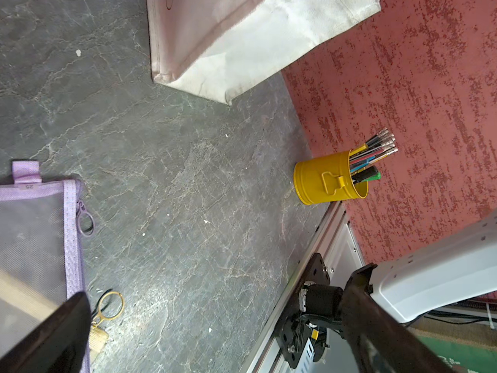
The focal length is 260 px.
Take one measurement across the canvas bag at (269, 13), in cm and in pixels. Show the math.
Actual span: about 28.6 cm
Endpoints: (148, 20), (379, 7)
Span in the image = sqrt((379 - 148)^2 + (20 - 7)^2) = 231 px
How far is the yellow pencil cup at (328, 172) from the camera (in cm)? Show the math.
Actual span: about 8.3 cm
Endpoints: (325, 156), (334, 200)
Span in the image = sqrt((334 - 325)^2 + (200 - 156)^2) = 45 px
Distance = focal length * actual span / span in the image = 260 * 8.3 / 45 = 48.0 cm
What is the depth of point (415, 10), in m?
0.48
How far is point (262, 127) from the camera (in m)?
0.51
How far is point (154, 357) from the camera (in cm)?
27.1
